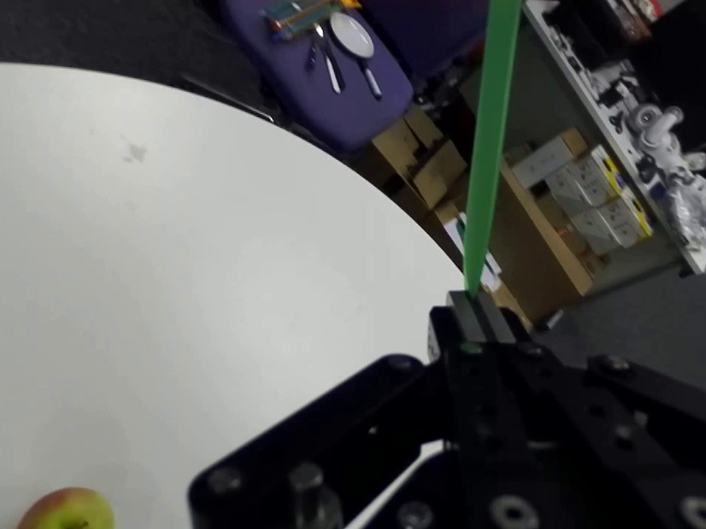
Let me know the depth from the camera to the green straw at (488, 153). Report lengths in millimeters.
It's 156 mm away.

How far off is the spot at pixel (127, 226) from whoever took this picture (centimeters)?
59.0 cm or so.

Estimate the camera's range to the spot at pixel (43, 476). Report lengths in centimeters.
Around 44.8 cm.

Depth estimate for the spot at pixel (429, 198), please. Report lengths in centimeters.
Roughly 190.9 cm.

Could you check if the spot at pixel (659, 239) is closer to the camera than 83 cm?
no

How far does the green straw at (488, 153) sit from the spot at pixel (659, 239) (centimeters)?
Around 206.8 cm.

